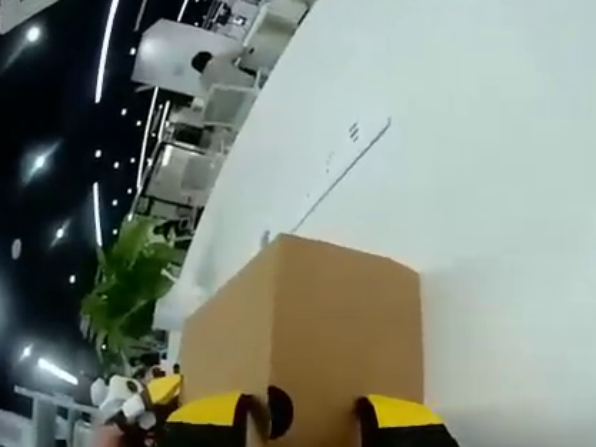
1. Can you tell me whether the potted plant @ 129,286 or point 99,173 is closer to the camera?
the potted plant @ 129,286
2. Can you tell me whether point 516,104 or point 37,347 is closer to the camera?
point 516,104
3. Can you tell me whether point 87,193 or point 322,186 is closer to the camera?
point 322,186
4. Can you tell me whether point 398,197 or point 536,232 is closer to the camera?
point 536,232
